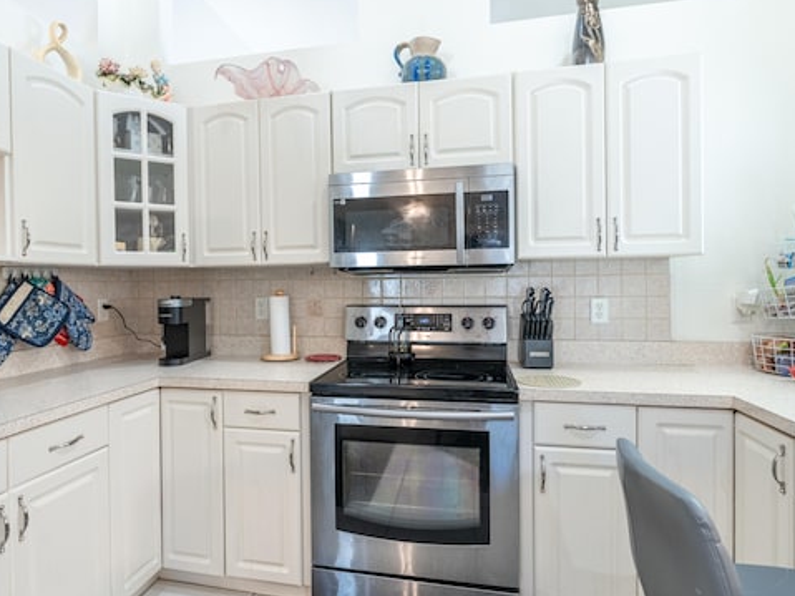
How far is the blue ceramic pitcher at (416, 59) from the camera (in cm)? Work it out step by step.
Edges: (394, 62), (443, 62)
Real size ≈ 22.1 cm
Size in pixels = 443 - 394 = 49 px
Focal length ≈ 480 px
Distance = focal length · real size / size in pixels = 480 · 22.1 / 49 = 216.5 cm
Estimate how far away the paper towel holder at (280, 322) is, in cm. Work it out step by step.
Edges: (280, 290), (280, 361)
Real size ≈ 35.8 cm
Size in pixels = 361 - 290 = 71 px
Distance = focal length · real size / size in pixels = 480 · 35.8 / 71 = 242.0 cm
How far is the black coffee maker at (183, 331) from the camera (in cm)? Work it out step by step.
Edges: (183, 296), (183, 364)
Real size ≈ 32.2 cm
Size in pixels = 364 - 296 = 68 px
Distance = focal length · real size / size in pixels = 480 · 32.2 / 68 = 227.3 cm
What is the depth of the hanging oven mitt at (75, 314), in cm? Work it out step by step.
Edges: (59, 278), (62, 345)
Real size ≈ 31.5 cm
Size in pixels = √((62 - 59)² + (345 - 278)²) = 67 px
Distance = focal length · real size / size in pixels = 480 · 31.5 / 67 = 225.7 cm
